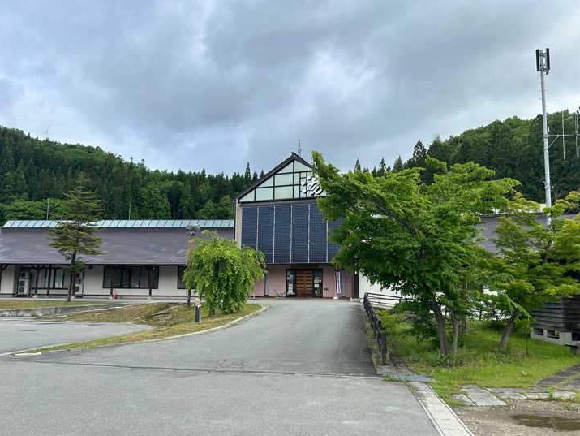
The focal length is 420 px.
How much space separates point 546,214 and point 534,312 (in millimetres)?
5066

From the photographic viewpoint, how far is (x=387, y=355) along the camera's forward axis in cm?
1121

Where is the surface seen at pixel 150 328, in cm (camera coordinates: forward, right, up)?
(2085, -685, -543)

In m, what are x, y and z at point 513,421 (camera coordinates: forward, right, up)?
(6.19, 3.31, -3.02)

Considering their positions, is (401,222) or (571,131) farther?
(571,131)

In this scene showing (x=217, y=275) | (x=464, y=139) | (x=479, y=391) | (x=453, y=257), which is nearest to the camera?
(x=479, y=391)

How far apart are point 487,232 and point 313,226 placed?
1402 centimetres

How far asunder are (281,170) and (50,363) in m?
30.2

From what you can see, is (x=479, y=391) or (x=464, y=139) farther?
(x=464, y=139)

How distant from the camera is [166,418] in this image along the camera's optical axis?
5.74 m

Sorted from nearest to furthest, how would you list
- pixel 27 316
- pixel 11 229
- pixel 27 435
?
pixel 27 435
pixel 27 316
pixel 11 229

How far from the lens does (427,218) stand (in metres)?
9.95

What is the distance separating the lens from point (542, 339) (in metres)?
14.6

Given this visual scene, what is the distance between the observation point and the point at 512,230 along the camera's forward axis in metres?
11.8

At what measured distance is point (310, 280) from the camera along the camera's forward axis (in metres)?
38.1

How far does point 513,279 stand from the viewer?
10.7 meters

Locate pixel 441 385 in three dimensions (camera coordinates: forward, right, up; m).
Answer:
(8.54, 3.09, -3.41)

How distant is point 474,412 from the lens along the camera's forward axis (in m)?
6.68

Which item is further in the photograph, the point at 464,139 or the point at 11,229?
the point at 464,139

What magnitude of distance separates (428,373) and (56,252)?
39985 millimetres

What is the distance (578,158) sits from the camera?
53.9 metres

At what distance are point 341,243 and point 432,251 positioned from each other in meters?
2.18

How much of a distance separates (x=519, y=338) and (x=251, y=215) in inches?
1076
